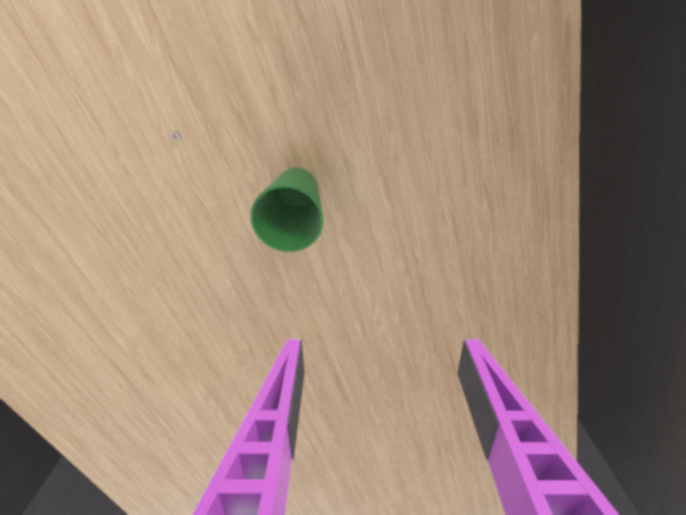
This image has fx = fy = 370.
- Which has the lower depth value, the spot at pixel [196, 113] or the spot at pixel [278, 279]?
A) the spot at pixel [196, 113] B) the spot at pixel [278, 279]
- A) the spot at pixel [196, 113]
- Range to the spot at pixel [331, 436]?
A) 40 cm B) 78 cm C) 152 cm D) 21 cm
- B) 78 cm
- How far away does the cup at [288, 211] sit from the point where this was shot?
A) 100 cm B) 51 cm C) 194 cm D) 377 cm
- B) 51 cm
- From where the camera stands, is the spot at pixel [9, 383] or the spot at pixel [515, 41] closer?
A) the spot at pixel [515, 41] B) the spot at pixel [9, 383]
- A) the spot at pixel [515, 41]
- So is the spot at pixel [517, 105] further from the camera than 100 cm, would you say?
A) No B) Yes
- A) No
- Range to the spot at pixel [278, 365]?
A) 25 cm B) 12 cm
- B) 12 cm
